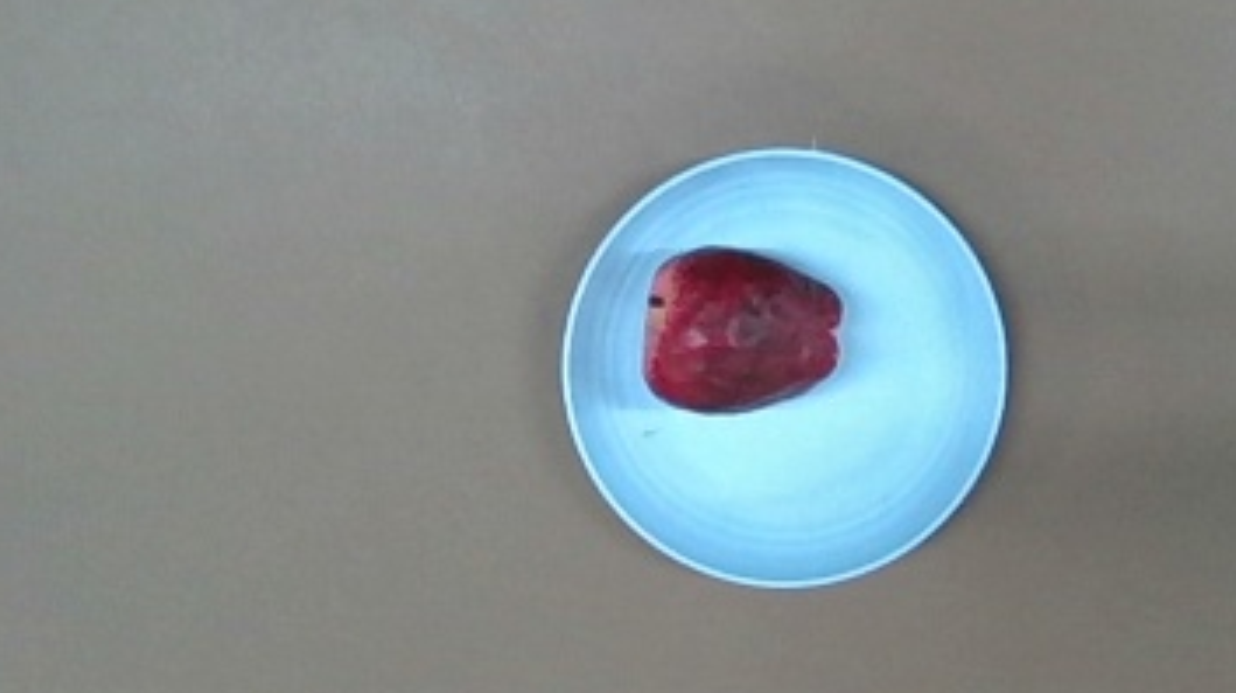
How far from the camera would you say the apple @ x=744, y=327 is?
From the lens, the apple @ x=744, y=327 is about 22.3 in away.
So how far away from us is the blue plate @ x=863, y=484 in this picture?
From the lens, the blue plate @ x=863, y=484 is about 24.7 in away.
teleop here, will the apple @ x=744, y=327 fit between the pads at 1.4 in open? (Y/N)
N.
